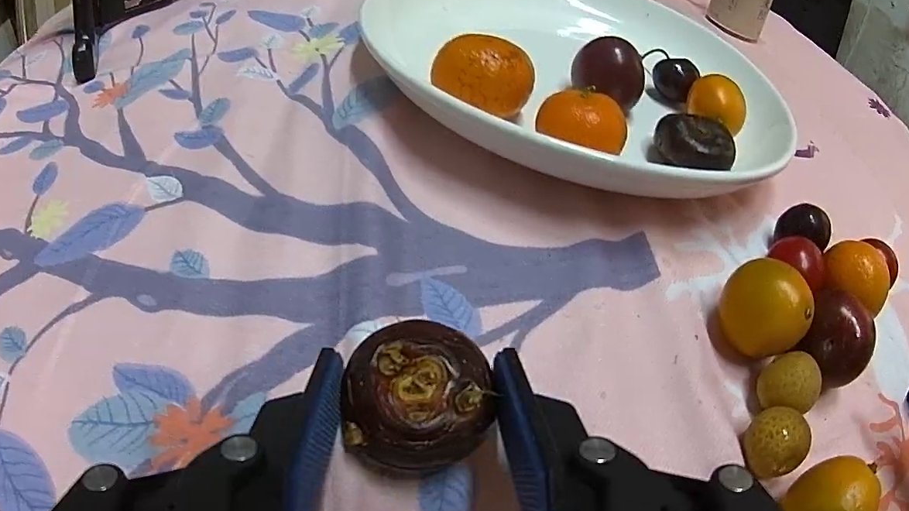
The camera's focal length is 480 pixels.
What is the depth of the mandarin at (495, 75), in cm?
20.2
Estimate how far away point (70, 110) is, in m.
0.237
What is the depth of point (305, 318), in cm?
14.8
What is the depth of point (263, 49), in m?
0.266
